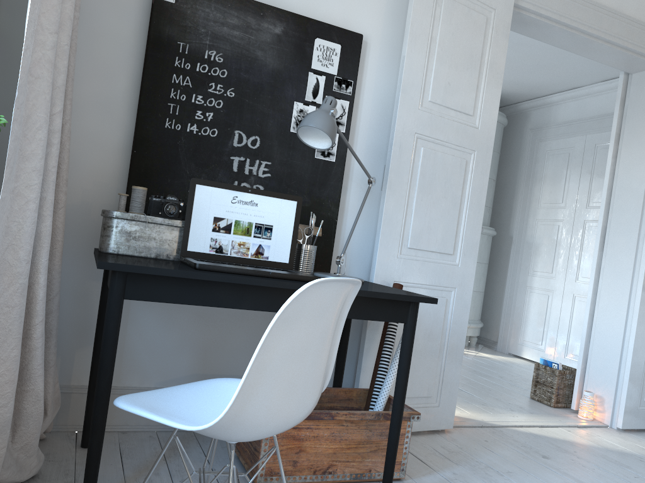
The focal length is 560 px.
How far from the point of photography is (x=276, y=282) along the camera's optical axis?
1.79 metres

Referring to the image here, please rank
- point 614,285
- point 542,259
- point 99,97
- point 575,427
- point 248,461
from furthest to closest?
point 542,259 > point 614,285 > point 575,427 > point 99,97 > point 248,461

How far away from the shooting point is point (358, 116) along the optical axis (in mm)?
2718

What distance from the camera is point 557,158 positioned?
5771 millimetres

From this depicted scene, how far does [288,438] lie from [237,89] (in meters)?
1.46

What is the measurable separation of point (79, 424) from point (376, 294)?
136 centimetres

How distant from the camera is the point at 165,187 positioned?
2330 millimetres

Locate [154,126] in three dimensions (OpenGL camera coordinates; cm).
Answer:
(-69, 51, -230)

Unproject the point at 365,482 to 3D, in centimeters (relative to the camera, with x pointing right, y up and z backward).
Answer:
(17, -90, -218)

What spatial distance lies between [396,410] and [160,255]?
1.03m

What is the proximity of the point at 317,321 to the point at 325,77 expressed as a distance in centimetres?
161

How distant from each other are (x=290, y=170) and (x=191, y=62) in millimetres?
615

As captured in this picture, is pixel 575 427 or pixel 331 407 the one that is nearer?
pixel 331 407

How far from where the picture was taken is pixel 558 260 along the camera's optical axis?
5595 millimetres

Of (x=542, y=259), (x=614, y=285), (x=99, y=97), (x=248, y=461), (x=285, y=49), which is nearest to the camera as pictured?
(x=248, y=461)

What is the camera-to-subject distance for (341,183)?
2.64 metres

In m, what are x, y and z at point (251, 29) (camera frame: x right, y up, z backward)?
(-0.31, 0.97, -2.43)

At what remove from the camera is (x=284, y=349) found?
1.24 meters

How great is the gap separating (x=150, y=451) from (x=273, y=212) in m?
1.05

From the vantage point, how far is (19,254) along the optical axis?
1478 mm

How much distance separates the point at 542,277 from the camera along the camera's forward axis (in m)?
5.76

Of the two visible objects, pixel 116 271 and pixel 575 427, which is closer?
pixel 116 271

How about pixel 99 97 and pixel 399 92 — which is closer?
pixel 99 97
